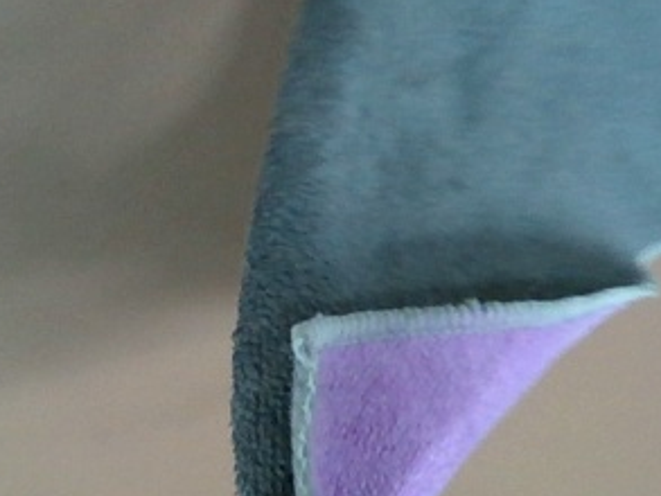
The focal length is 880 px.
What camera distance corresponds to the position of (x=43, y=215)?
0.987 ft

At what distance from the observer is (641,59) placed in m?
0.258

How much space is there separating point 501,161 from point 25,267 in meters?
0.172

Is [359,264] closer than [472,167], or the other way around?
[359,264]

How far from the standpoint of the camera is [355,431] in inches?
6.83

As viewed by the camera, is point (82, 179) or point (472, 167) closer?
point (472, 167)

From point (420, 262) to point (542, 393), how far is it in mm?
154

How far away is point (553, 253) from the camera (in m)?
0.270

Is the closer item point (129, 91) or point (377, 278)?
point (377, 278)

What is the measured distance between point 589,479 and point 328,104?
10.03 inches

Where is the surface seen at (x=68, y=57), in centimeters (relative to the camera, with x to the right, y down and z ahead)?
(-7.9, -5.8, 26.6)

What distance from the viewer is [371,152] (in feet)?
0.728

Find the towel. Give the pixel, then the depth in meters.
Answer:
[499, 113], 0.251 meters

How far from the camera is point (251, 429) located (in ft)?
0.547

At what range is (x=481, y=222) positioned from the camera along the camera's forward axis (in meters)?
0.251

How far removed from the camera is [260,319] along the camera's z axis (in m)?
0.178

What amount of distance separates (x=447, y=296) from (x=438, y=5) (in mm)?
79

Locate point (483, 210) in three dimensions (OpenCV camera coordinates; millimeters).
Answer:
(45, -11, 252)
